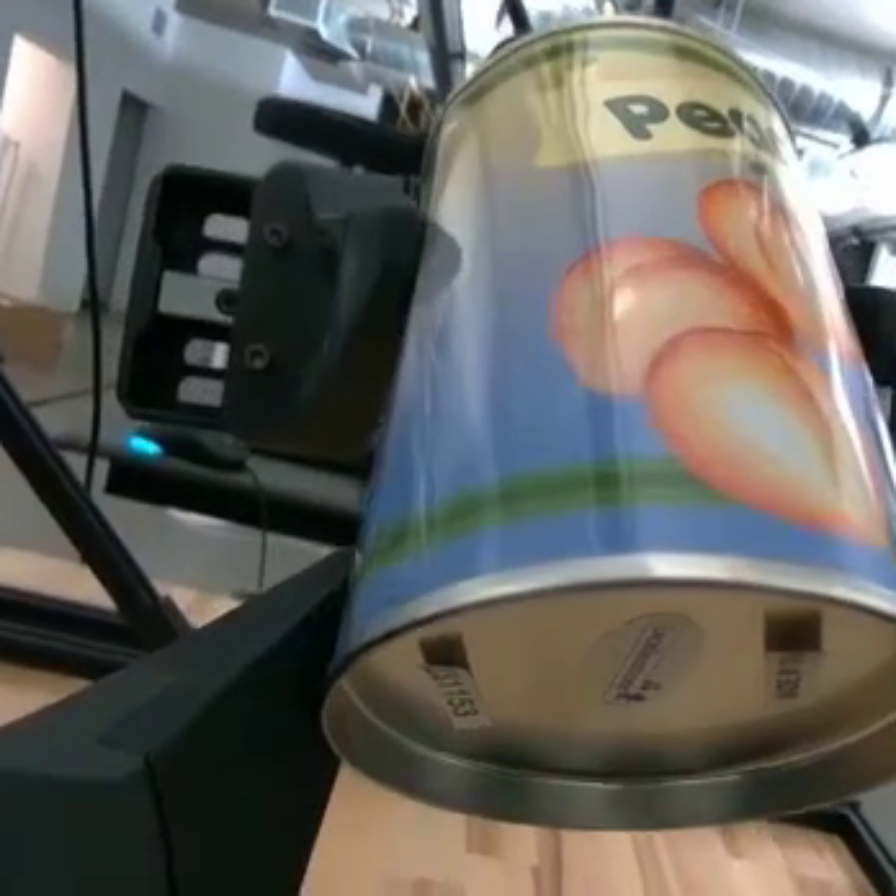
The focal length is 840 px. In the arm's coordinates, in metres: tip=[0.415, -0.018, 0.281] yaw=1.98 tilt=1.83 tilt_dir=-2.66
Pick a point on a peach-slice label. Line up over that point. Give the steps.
Peach-slice label: pixel (742, 397)
Going straight down, the gripper lands at: (634, 581)
Offset right in the image: about 0.001 m
Offset up in the image: about -0.022 m (measured parallel to the ground, though from here the point appears above the landing spot)
Image right, in the arm's axes = (cos(yaw), sin(yaw)) = (cos(1.98), sin(1.98)) = (-0.398, 0.917)
Image up, in the arm's axes = (-sin(yaw), cos(yaw)) = (-0.917, -0.398)
Move = offset right * image right + offset up * image up = 0.001 * (-0.398, 0.917) + (-0.022) * (-0.917, -0.398) = (0.020, 0.010) m
New position = tip + move = (0.415, -0.018) + (0.020, 0.010) = (0.435, -0.008) m
Length of the move = sqrt(0.020^2 + 0.010^2) = 0.022 m
Lined up to begin with (within 0.02 m)? 0.022 >= 0.02, so no
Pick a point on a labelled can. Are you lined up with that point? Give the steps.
Labelled can: pixel (650, 652)
Going straight down, the gripper lands at: (634, 581)
Offset right in the image: about -0.001 m
Offset up in the image: about -0.026 m
Image right, in the arm's axes = (cos(yaw), sin(yaw)) = (cos(1.98), sin(1.98)) = (-0.398, 0.917)
Image up, in the arm's axes = (-sin(yaw), cos(yaw)) = (-0.917, -0.398)
Move = offset right * image right + offset up * image up = -0.001 * (-0.398, 0.917) + (-0.026) * (-0.917, -0.398) = (0.024, 0.009) m
New position = tip + move = (0.415, -0.018) + (0.024, 0.009) = (0.439, -0.009) m
Length of the move = sqrt(0.024^2 + 0.009^2) = 0.026 m
Lined up (within 0.02 m)? 0.026 >= 0.02, so no
